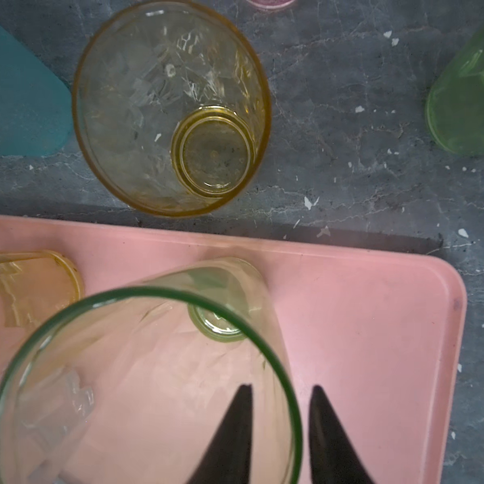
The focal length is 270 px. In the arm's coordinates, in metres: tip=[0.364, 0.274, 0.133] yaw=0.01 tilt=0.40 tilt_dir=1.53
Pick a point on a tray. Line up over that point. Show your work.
Tray: at (371, 335)
Spot straight below the gripper: (277, 397)
Gap right in the image ≈ 0.078 m
Gap up in the image ≈ -0.029 m (measured parallel to the ground, though from here the point appears above the landing spot)
Image right, in the arm's axes = (cos(yaw), sin(yaw)) = (cos(0.01), sin(0.01)) = (1.000, 0.010)
Image up, in the arm's axes = (-sin(yaw), cos(yaw)) = (-0.010, 1.000)
Move = gap right × image right + gap up × image up = 0.078 × (1.000, 0.010) + (-0.029) × (-0.010, 1.000) = (0.078, -0.028) m
Goal = tip + move = (0.364, 0.274) + (0.078, -0.028) = (0.442, 0.246) m
Distance to move = √(0.078² + (-0.028)²) = 0.083 m
Lined up to begin with (within 0.02 m)? 0.083 ≥ 0.02, so no
